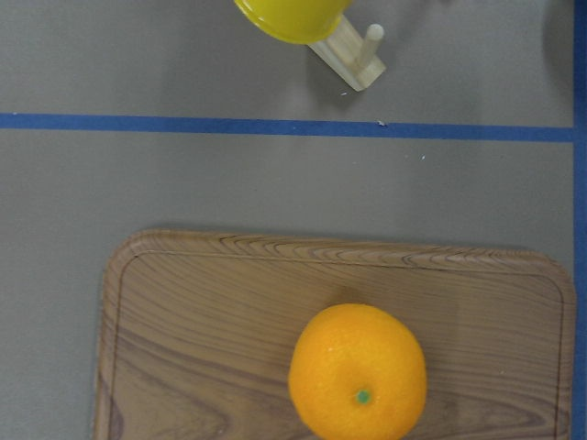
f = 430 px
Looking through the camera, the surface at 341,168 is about 285 mm away.
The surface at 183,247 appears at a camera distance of 267 mm.
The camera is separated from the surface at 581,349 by 286 mm.
